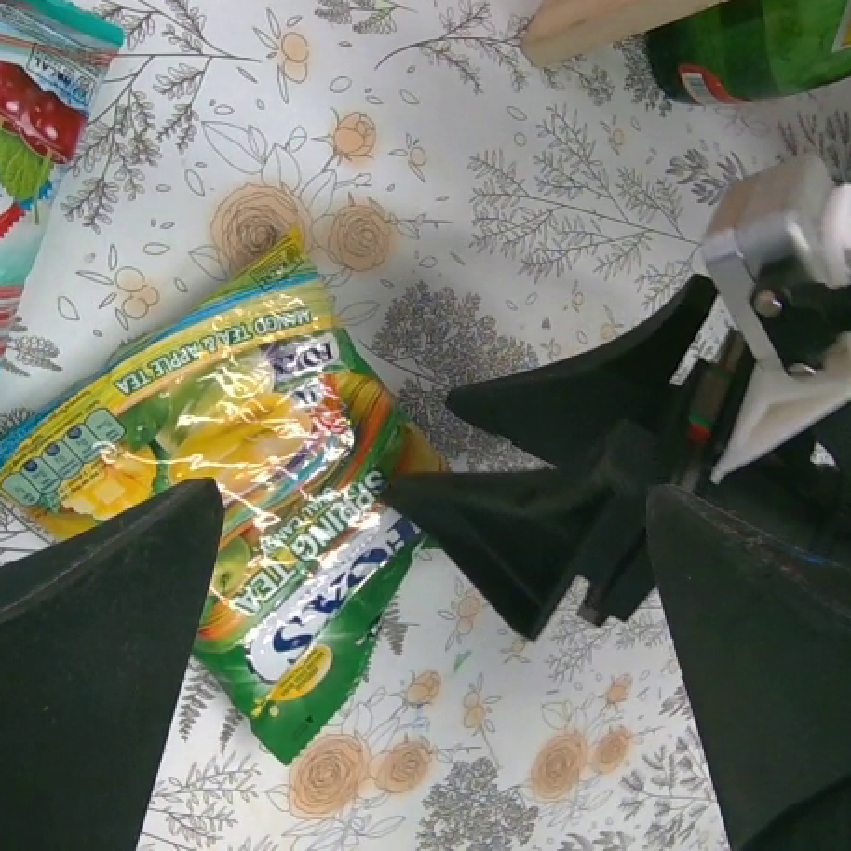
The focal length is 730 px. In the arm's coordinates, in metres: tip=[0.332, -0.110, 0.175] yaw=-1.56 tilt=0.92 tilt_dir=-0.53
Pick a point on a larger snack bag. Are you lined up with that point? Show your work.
Larger snack bag: pixel (252, 395)
Going straight down, the gripper lands at: (229, 424)
Offset right in the picture ≈ 0.008 m
Offset up in the picture ≈ 0.010 m
Picture right, in the arm's axes = (cos(yaw), sin(yaw)) = (cos(-1.56), sin(-1.56)) = (0.011, -1.000)
Picture up, in the arm's axes = (-sin(yaw), cos(yaw)) = (1.000, 0.011)
Move = offset right × picture right + offset up × picture up = 0.008 × (0.011, -1.000) + 0.010 × (1.000, 0.011) = (0.010, -0.008) m
Goal = tip + move = (0.332, -0.110) + (0.010, -0.008) = (0.342, -0.118) m
Length of the move = √(0.010² + (-0.008)²) = 0.013 m
Lined up (within 0.02 m)? 0.013 < 0.02, so yes
